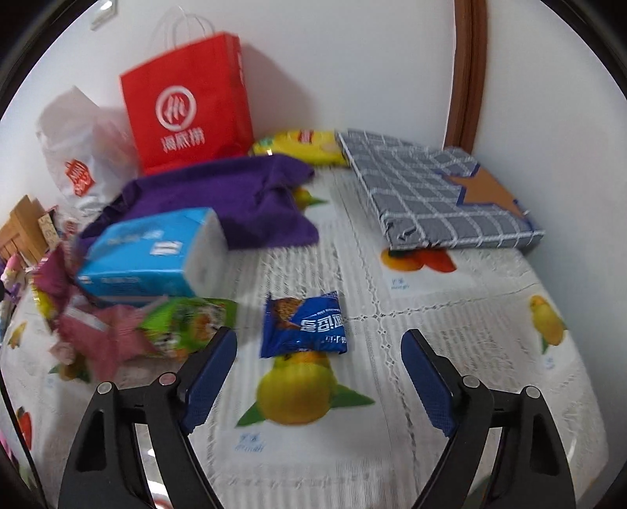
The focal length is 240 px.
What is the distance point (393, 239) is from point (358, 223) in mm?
62

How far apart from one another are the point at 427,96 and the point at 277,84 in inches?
12.72

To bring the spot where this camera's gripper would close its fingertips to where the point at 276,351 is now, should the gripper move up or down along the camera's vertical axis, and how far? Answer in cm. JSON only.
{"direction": "down", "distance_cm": 2.3}

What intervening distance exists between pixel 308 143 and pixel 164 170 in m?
0.287

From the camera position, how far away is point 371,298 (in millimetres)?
198

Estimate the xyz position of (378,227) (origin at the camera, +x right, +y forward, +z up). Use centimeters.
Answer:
(6.8, 26.7, 4.4)

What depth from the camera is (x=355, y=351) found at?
0.167 m

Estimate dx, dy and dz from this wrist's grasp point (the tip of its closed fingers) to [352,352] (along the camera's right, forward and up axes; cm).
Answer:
(2.4, 3.7, -2.7)

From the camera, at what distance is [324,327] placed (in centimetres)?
16.6

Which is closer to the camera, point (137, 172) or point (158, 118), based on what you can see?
point (158, 118)

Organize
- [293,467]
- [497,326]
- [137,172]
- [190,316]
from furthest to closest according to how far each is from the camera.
[137,172]
[497,326]
[190,316]
[293,467]

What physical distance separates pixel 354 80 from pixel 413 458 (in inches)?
22.32

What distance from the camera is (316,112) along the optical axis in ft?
1.415

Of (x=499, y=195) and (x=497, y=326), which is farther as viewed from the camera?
(x=499, y=195)

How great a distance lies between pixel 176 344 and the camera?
132 millimetres

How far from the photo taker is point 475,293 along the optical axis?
0.195m

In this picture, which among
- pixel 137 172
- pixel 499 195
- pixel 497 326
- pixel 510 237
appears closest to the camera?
pixel 497 326

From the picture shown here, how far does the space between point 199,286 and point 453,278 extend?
9.02 inches

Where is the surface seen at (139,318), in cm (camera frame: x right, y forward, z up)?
(-14.5, 15.4, -4.2)

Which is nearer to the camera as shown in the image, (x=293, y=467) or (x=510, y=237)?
(x=293, y=467)

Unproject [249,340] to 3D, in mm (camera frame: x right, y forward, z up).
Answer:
(-53, 176, -57)

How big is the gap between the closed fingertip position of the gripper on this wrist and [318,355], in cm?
4.7

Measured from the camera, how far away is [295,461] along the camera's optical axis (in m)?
0.108

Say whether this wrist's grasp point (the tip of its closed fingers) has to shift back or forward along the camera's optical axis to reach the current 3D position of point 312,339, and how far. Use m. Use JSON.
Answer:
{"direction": "forward", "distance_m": 0.033}

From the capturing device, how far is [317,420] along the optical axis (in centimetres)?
12.8

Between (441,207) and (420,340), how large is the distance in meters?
0.226

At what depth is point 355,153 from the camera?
0.326m
